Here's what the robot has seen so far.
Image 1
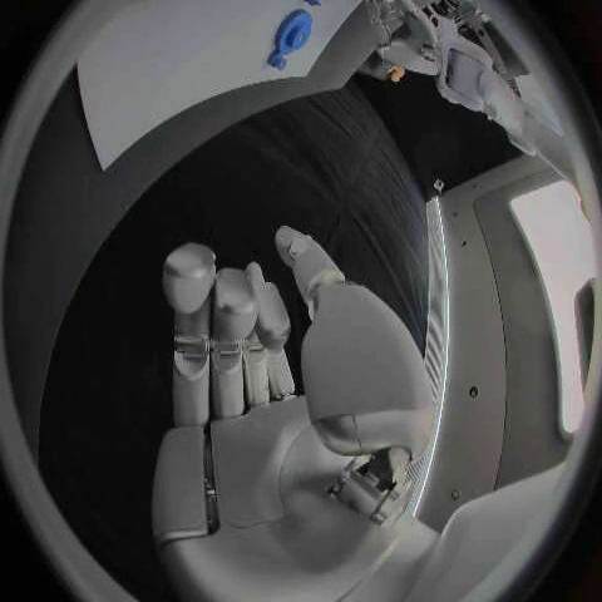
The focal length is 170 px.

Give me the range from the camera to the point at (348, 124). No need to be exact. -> Roughly 1168 millimeters.
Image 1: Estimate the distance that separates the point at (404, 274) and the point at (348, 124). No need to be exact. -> Around 1201 millimeters, point to point.
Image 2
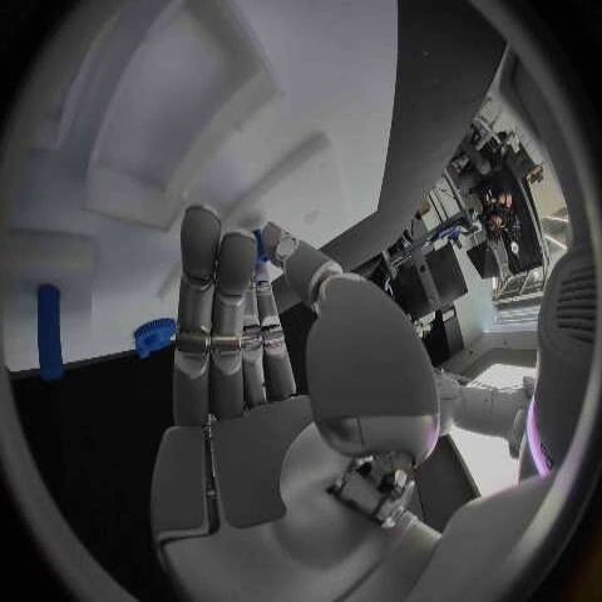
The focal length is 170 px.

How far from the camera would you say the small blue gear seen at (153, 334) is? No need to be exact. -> Roughly 170 millimeters from the viewpoint.
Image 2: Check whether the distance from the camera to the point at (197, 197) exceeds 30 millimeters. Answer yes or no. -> Yes.
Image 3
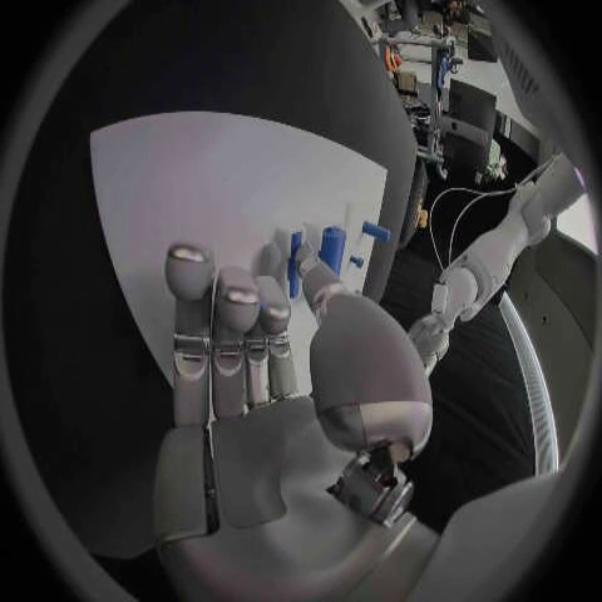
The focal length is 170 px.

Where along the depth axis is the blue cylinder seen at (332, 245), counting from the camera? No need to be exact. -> I'd estimate 150 millimeters.
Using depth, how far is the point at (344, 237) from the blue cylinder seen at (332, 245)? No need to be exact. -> Roughly 14 millimeters.
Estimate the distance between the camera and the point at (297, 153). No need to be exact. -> Around 116 millimeters.
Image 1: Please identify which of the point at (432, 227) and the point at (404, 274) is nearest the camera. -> Pretty sure it's the point at (404, 274).
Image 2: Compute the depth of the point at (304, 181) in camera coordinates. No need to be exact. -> It's 105 millimeters away.
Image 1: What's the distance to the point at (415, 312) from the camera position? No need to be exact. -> The point at (415, 312) sits about 1375 millimeters away.
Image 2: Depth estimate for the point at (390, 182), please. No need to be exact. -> 163 millimeters or so.
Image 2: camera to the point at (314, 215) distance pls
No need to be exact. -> About 150 millimeters.
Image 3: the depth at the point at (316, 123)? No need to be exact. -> Somewhere near 119 millimeters.
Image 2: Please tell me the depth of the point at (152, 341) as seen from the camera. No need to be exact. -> About 172 millimeters.
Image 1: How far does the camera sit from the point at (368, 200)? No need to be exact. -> Somewhere near 1114 millimeters.
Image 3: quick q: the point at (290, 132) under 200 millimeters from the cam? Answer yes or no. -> Yes.
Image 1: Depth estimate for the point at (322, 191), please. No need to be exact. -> The depth is 840 millimeters.
